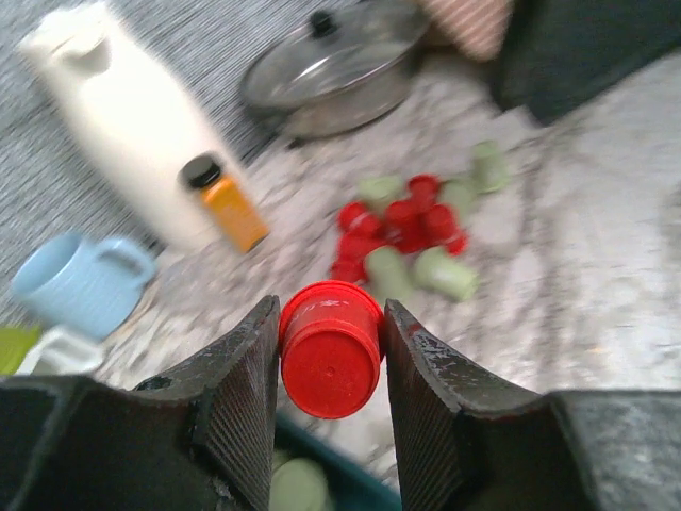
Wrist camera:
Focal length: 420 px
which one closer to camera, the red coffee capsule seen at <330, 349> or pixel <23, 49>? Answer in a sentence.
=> The red coffee capsule seen at <330, 349> is nearer.
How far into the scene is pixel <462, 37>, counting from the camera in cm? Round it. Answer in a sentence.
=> The depth is 50 centimeters.
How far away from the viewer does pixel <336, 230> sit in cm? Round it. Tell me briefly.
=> Somewhere near 44 centimeters.
